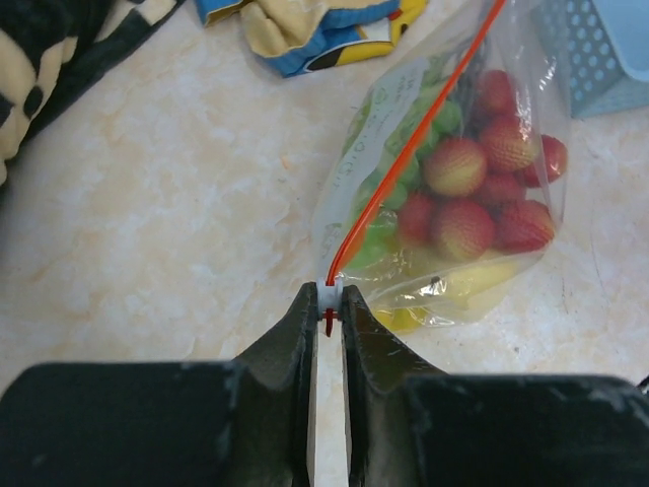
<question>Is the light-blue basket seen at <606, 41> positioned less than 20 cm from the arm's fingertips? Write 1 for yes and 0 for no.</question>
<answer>0</answer>
